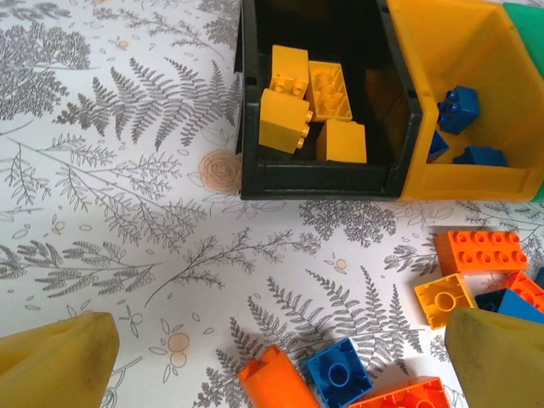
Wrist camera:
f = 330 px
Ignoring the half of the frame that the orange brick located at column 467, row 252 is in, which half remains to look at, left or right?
left
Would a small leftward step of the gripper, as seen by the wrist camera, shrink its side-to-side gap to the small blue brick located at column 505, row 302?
no
